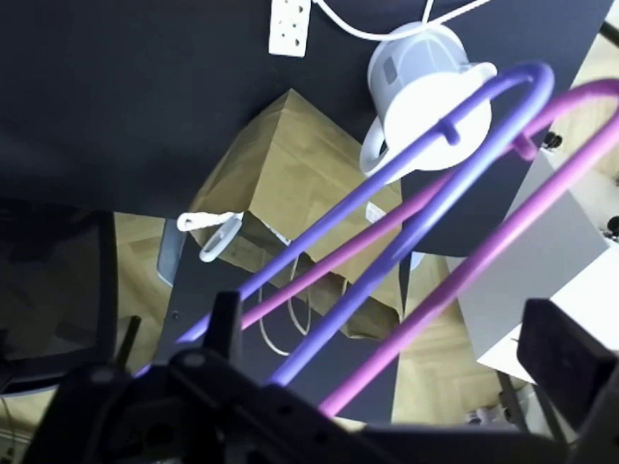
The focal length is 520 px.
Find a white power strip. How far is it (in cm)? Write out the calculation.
Location: (287, 32)
Opposite edges: (270, 26), (307, 28)
Size in the image = sqrt((307 - 270)^2 + (28 - 26)^2) = 37 px
Physical size ≈ 5.0 cm
Depth = focal length * physical size / size in the image = 520 * 5.0 / 37 = 70.3 cm
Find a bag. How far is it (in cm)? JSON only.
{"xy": [287, 173], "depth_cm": 64.8}
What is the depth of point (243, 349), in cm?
91.4
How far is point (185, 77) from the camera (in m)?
0.764
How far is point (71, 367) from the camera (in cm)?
85.9
